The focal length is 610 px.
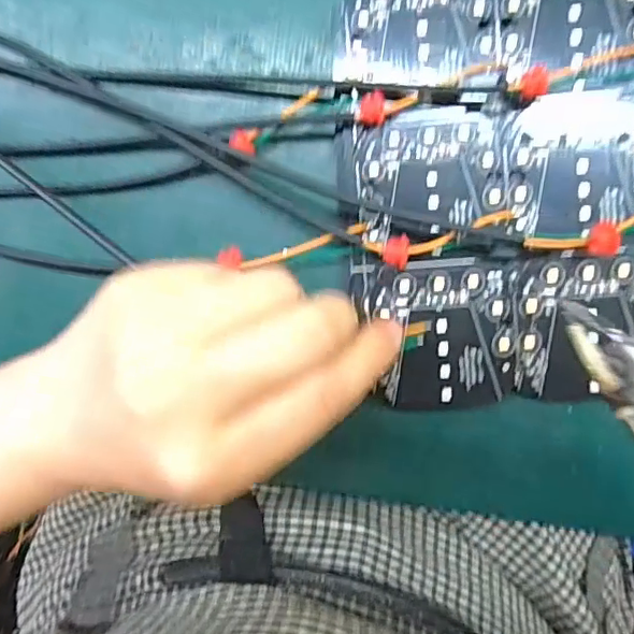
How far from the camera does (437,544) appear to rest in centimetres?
33.4

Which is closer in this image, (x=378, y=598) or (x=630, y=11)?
(x=630, y=11)

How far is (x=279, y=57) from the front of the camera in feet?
0.756

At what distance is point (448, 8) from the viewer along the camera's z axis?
0.704 ft

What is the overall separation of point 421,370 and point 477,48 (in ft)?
0.392

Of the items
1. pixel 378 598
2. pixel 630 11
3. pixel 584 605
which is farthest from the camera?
pixel 584 605

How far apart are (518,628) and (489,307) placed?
198mm

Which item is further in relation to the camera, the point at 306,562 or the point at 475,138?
the point at 306,562

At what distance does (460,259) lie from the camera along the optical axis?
0.731 feet

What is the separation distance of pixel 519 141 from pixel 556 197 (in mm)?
24

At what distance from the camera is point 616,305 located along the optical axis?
0.712ft

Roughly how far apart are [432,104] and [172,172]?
0.334 ft

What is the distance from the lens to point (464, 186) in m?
0.220

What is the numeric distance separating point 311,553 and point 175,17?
0.251 metres

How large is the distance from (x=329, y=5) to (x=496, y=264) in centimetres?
11.6

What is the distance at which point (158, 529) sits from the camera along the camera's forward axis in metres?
0.334

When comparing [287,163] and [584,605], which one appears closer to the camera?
[287,163]

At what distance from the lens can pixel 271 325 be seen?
0.162 m

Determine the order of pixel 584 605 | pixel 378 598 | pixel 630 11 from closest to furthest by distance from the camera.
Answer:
pixel 630 11, pixel 378 598, pixel 584 605

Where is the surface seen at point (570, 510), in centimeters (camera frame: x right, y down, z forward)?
(9.8, 7.5, 23.2)

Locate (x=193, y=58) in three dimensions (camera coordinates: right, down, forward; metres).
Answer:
(-0.047, -0.100, 0.234)

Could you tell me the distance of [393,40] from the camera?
21.8 centimetres

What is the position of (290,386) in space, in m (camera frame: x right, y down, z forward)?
(-0.007, 0.018, 0.162)
